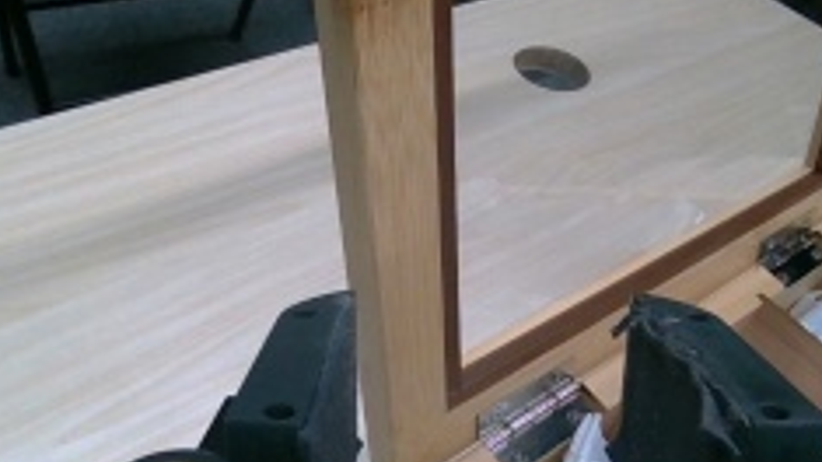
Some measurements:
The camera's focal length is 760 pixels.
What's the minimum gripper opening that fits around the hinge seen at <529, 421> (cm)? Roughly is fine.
2 centimetres

